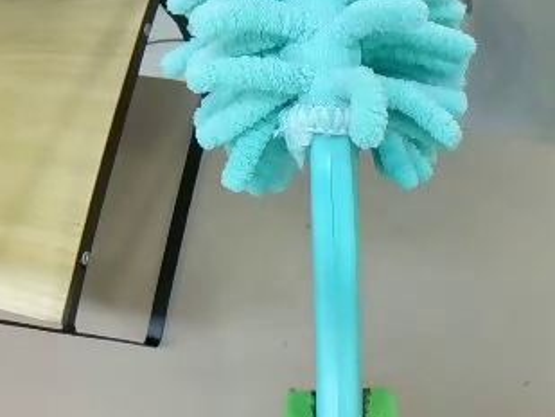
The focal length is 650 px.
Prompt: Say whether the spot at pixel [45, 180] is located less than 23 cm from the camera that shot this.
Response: no

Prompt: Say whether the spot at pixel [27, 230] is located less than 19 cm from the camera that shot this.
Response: no

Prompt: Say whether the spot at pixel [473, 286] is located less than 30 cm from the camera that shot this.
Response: no

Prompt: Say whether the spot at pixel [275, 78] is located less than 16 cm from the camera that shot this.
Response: yes

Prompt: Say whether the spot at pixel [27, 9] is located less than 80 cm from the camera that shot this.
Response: yes

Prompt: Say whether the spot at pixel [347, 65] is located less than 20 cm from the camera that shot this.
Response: yes

